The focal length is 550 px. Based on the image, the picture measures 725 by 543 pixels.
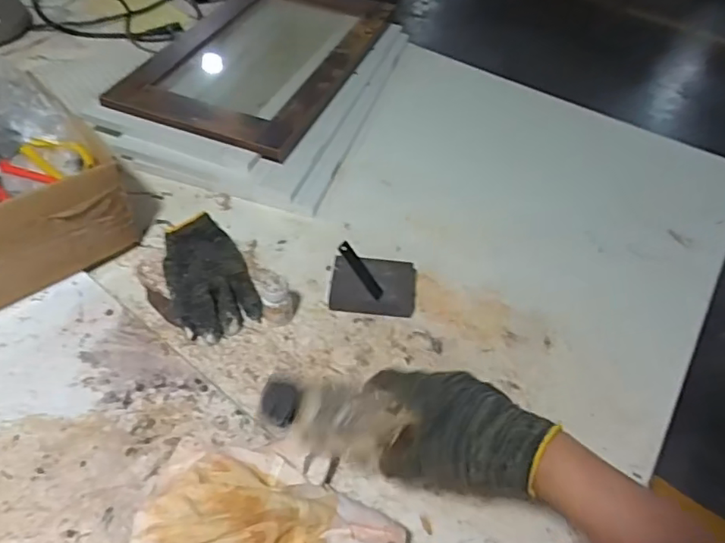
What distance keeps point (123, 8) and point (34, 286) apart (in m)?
0.755

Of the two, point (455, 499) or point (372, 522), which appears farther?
point (455, 499)

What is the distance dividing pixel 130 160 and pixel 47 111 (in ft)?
0.521

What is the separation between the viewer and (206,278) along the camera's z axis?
641mm

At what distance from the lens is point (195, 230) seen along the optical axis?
2.276 feet

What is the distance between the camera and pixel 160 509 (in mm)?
443

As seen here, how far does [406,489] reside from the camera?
51.6 cm

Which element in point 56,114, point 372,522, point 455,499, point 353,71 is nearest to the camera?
point 372,522

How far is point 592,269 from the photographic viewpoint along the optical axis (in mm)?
739

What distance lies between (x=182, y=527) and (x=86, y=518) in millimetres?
106

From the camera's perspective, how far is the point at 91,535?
46.0cm

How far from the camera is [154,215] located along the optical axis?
743 mm

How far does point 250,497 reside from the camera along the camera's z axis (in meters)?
0.448

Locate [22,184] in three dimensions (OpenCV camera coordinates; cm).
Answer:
(-38.8, -9.9, 62.7)

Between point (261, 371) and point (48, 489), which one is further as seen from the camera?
point (261, 371)

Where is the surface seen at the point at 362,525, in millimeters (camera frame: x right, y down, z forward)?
(0, 212, 457)

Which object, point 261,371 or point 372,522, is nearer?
point 372,522

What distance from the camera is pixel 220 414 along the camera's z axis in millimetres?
539

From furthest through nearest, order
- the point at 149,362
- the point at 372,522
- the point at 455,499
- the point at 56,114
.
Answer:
the point at 56,114 → the point at 149,362 → the point at 455,499 → the point at 372,522

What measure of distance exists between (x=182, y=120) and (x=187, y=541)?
59.0cm

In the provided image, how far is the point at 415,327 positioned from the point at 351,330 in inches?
3.00

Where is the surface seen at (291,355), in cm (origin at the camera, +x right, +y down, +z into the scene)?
(-7.9, 9.3, 60.8)

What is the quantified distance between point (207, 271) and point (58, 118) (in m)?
0.252
